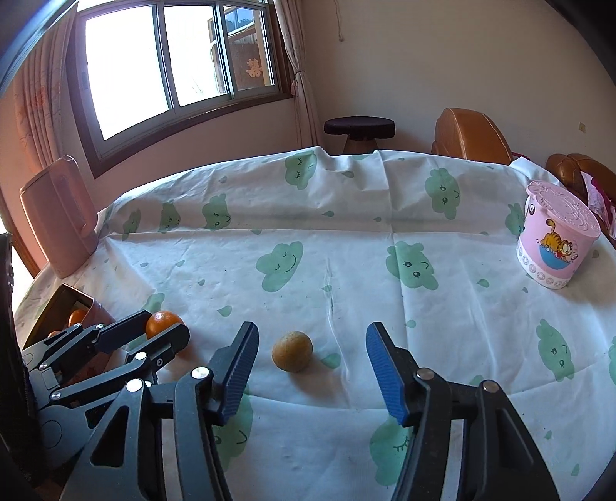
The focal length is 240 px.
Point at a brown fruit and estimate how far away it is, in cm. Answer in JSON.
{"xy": [292, 352], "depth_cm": 13.8}
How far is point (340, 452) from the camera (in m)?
0.10
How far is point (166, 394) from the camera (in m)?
0.07
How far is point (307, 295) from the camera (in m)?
0.19
